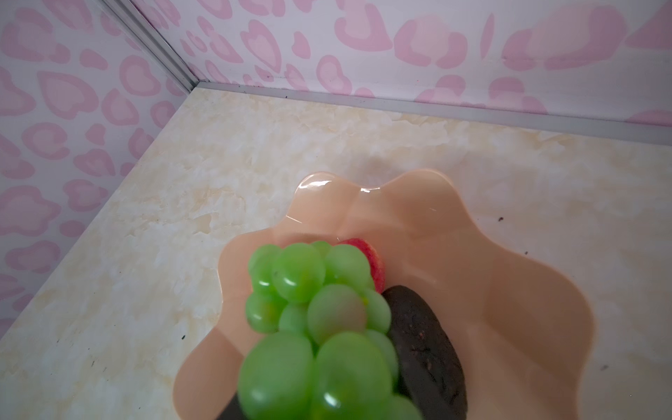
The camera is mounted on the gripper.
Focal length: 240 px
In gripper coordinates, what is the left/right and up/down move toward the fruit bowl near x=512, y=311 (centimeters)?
It's 10.8 cm right and 2.7 cm down.
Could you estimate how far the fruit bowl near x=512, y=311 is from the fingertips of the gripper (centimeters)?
Close to 11.8 cm.
